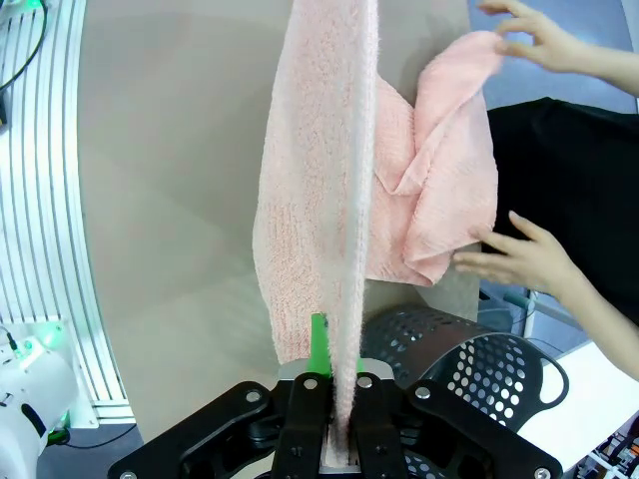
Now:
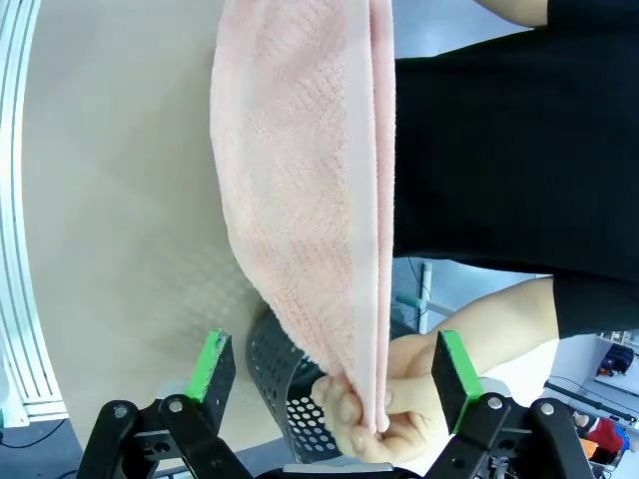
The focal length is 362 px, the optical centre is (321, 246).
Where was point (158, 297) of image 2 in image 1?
[241, 306]
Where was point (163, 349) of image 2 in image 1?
[246, 363]
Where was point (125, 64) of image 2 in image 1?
[193, 42]
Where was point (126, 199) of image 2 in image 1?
[203, 194]
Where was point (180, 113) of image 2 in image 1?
[263, 94]
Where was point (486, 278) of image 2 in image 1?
hidden
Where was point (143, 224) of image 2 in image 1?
[223, 222]
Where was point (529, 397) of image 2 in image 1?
[630, 412]
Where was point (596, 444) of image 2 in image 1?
out of view
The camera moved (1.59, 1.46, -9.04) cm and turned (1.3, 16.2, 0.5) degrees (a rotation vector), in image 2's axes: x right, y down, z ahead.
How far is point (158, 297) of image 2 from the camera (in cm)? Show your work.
In image 1: (241, 306)
Lens distortion: too large to triangulate
Depth ≈ 52.6 cm
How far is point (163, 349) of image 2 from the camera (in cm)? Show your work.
In image 1: (246, 363)
Lens distortion: too large to triangulate
Depth ≈ 53.9 cm
